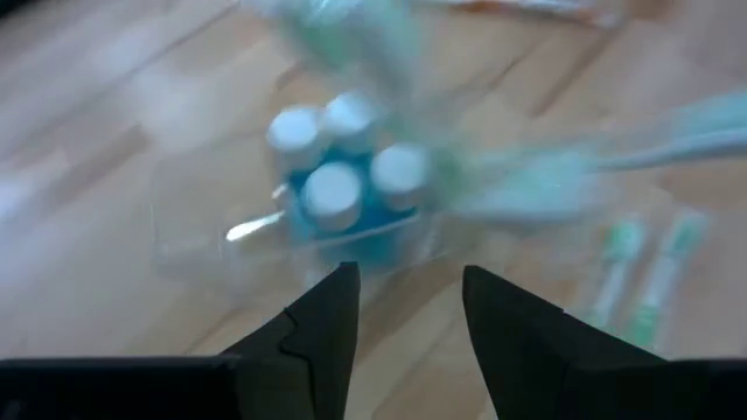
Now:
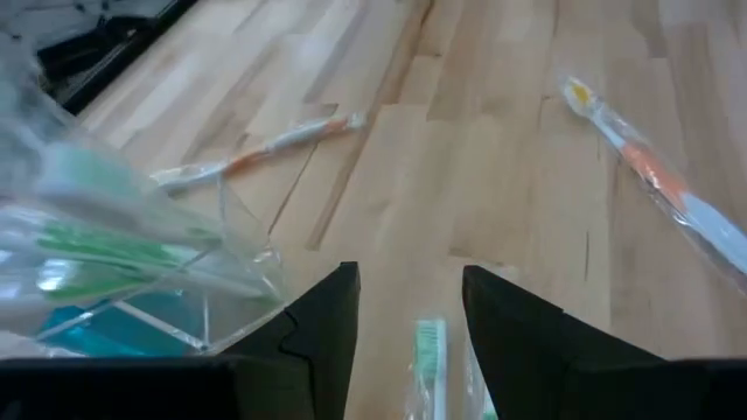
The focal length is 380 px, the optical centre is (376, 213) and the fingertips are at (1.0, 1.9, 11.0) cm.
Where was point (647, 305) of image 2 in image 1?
out of view
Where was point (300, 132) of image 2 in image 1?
[552, 4]
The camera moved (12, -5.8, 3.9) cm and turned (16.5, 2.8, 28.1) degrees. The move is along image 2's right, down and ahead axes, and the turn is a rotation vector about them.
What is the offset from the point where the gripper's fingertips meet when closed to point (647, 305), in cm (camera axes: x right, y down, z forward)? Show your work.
In image 1: out of view, so can't triangulate
Depth ≈ 19.5 cm
Right of the camera ≈ 14.1 cm
Down from the camera ≈ 4.8 cm
From the fingertips = (right, down, depth) − fingertips = (14.1, 4.8, 19.5) − (1.0, 1.9, 11.0) = (13.1, 2.9, 8.5) cm
Between the fingers? no
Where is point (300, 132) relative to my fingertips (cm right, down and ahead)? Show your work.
In image 1: (552, 4)
Lens distortion: small
Corrected for the turn = (552, 4) rotated by (-16.5, -2.8, -28.1) degrees = (433, 84)
Disparity in x = 433 − 300 = 133 px
Pixels from centre = 433 − 376 = 57 px
Depth = (focal length × move right − pixels from centre × move ahead) ÷ disparity = (380 × 12 − 57 × 3.9) ÷ 133 = (4560 − 222.3) ÷ 133 = 4337.7 ÷ 133 = 32.6 cm
Right of the camera = (x − centre x) × depth ÷ focal length = (300 − 376) × 32.6 ÷ 380 = -6.5 cm
Down from the camera = (y − centre y) × depth ÷ focal length = (132 − 213) × 32.6 ÷ 380 = -6.9 cm
From the fingertips = (right, down, depth) − fingertips = (-6.5, -6.9, 32.6) − (1.0, 1.9, 11.0) = (-7.5, -8.8, 21.6) cm
Between the fingers? no
